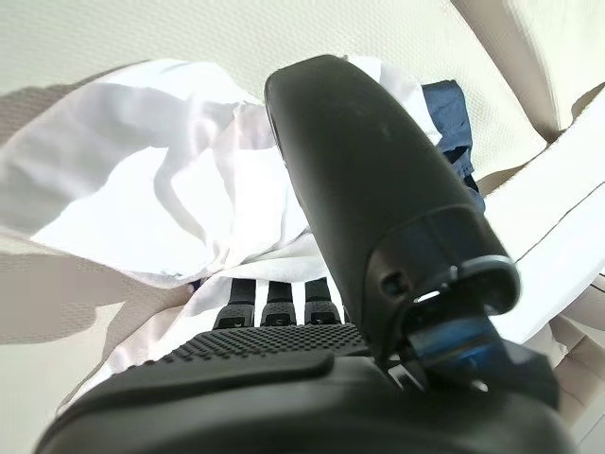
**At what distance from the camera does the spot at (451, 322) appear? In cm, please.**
I'd say 5.2 cm.

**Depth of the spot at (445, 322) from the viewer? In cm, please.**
Somewhere near 5.2 cm.

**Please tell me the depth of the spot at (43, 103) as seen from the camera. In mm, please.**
Around 185 mm.

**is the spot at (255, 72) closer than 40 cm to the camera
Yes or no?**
yes

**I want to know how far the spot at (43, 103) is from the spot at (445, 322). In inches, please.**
Around 9.8 in, point to point.

